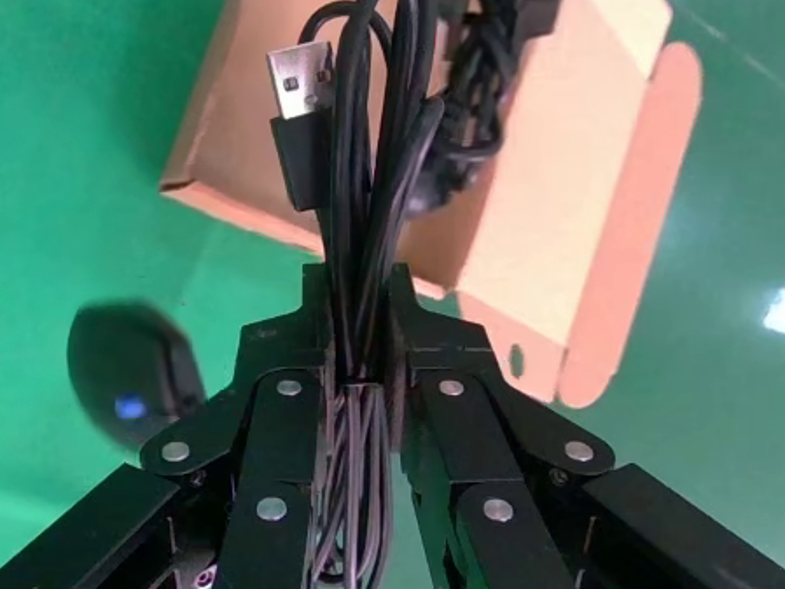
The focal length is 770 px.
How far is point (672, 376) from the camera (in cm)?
63.8
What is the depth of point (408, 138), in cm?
13.4
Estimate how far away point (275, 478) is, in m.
0.09
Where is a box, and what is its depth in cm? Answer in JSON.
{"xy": [541, 242], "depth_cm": 53.5}
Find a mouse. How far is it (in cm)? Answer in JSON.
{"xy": [130, 355], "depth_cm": 42.2}
